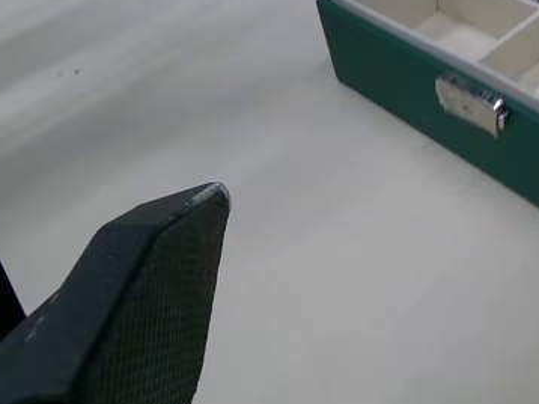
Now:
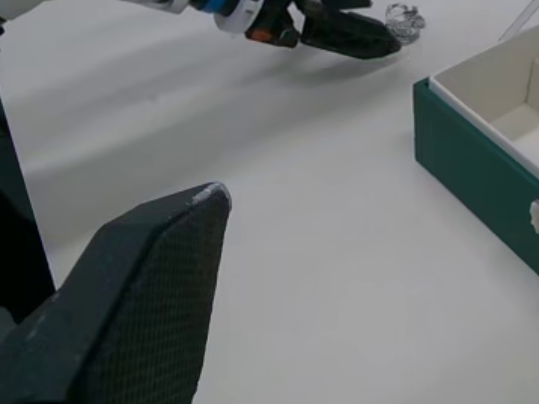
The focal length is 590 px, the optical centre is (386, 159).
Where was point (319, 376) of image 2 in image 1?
[264, 283]
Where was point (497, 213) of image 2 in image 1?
[415, 107]
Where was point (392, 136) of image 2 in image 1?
[314, 63]
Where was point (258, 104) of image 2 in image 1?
[181, 59]
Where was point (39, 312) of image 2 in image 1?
on the gripper
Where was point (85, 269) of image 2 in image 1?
on the gripper
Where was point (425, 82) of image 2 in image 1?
out of view
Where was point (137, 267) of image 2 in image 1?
on the gripper
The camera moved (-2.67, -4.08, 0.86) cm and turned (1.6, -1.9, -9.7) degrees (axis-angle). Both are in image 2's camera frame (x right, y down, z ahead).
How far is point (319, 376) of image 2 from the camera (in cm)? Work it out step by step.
In image 1: (264, 283)
Lens distortion: small
With the camera's turn undone = (264, 283) rotated by (-1.6, 1.9, 9.7) degrees = (263, 279)
Shift in y = 279 - 376 = -97 px
Pixels from centre = 279 - 159 = 120 px
Depth = (focal length · move down - pixels from centre · move ahead) / shift = (590 · (-4.08) - 120 · 0.86) / (-97) = (-2407.2 - 103.2) / (-97) = -2510.4 / (-97) = 25.9 cm
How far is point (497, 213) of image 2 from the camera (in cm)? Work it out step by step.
In image 1: (415, 107)
Lens distortion: small
With the camera's turn undone = (415, 107) rotated by (-1.6, 1.9, 9.7) degrees = (441, 131)
Shift in y = 131 - 213 = -82 px
Pixels from centre = 131 - 159 = -28 px
Depth = (focal length · move down - pixels from centre · move ahead) / shift = (590 · (-4.08) - (-28) · 0.86) / (-82) = (-2407.2 - (-24.08)) / (-82) = -2383.12 / (-82) = 29.1 cm
